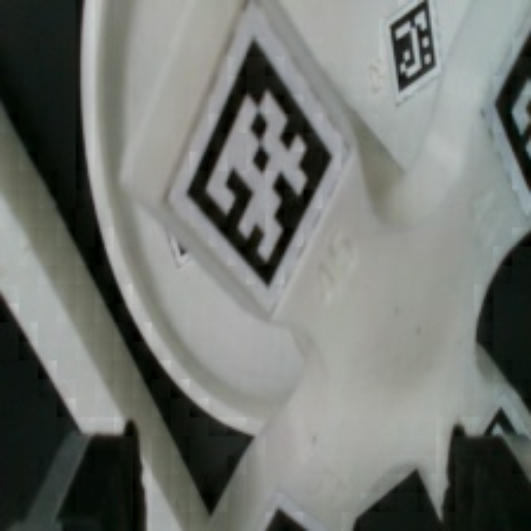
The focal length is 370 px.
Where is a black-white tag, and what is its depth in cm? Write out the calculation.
Location: (264, 162)
Endpoints: (197, 130), (332, 187)
Span in the image = sqrt((332 - 197)^2 + (187 - 130)^2) = 147 px
Physical span ≈ 2.2 cm
Distance from the camera = focal length * physical span / span in the image = 370 * 2.2 / 147 = 5.5 cm
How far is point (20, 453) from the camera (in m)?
0.210
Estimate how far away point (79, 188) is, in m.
0.182
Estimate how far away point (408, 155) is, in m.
0.182
